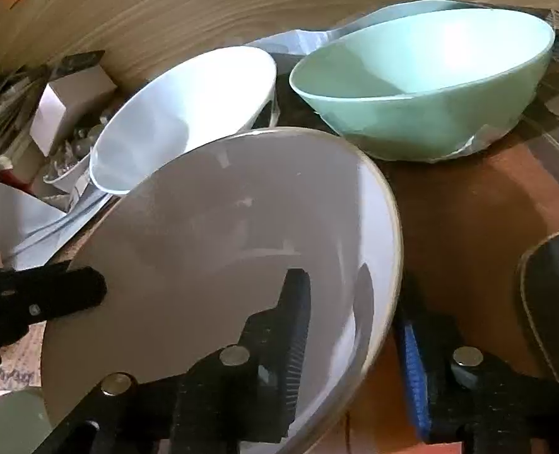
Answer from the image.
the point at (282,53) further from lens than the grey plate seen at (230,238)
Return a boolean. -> True
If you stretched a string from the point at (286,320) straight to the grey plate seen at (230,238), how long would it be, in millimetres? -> About 100 millimetres.
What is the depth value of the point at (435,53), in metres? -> Around 0.221 metres.
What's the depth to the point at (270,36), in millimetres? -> About 279 millimetres from the camera.
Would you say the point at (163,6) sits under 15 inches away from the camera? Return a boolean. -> True
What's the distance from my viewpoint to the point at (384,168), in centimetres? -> Its depth is about 19.9 centimetres.
